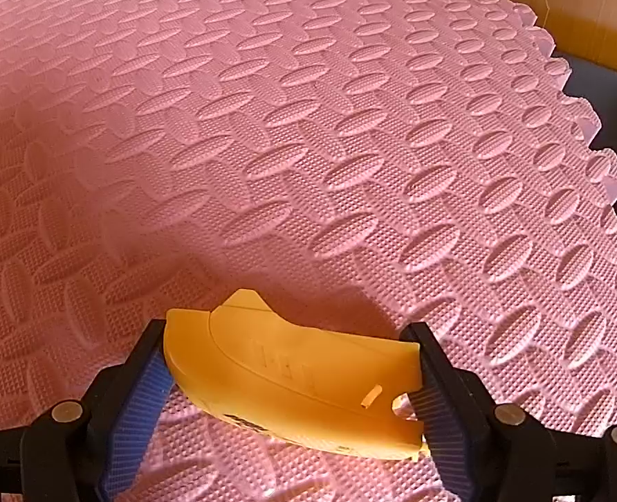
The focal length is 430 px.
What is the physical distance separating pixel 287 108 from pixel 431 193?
2.96 inches

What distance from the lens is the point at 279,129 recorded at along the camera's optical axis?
17.8cm

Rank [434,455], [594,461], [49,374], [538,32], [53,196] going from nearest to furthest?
[594,461], [434,455], [49,374], [53,196], [538,32]

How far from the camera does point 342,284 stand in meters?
0.139

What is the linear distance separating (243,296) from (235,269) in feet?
0.105

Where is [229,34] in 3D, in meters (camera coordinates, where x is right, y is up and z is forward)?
(-0.046, 0.125, 0.222)

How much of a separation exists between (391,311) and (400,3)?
23.1 centimetres

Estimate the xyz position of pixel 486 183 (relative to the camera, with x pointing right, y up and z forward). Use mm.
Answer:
(75, 27, 167)

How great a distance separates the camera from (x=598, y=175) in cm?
17.4

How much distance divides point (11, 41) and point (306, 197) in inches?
10.25

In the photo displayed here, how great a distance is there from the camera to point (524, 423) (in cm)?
7.5

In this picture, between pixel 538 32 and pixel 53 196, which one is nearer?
pixel 53 196

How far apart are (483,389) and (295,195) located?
0.098 metres

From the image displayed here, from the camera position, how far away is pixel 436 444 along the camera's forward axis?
8.8 centimetres

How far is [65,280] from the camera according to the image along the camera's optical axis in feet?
0.435

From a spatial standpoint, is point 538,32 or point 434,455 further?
point 538,32

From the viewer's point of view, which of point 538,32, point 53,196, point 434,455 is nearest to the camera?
point 434,455

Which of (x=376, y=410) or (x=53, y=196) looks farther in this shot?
(x=53, y=196)

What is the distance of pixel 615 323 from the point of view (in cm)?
13.2

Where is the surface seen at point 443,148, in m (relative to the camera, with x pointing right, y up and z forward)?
(0.060, 0.044, 0.177)

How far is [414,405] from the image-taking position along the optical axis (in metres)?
0.102

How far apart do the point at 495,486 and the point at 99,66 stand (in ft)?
0.828

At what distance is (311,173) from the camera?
165mm
